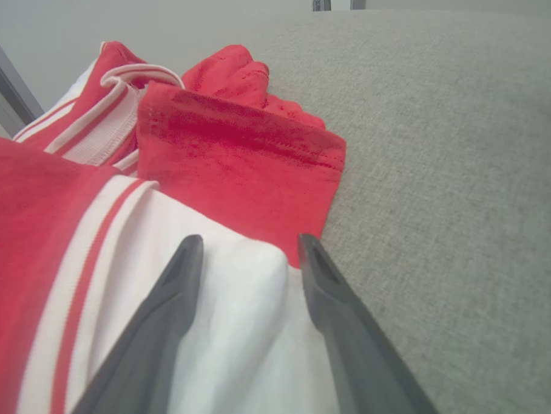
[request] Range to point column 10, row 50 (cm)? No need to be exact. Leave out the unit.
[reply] 43
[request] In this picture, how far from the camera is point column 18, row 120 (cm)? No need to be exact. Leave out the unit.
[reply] 46
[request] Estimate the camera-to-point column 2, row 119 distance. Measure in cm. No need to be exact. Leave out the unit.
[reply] 44
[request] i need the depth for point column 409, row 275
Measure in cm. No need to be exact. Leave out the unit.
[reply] 13
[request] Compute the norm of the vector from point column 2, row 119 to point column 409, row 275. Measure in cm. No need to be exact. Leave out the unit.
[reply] 61
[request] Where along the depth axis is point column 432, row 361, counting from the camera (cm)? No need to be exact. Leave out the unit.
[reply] 11
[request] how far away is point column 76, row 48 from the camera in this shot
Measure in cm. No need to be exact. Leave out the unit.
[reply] 50
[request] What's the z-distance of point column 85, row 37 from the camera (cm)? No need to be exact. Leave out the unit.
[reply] 51
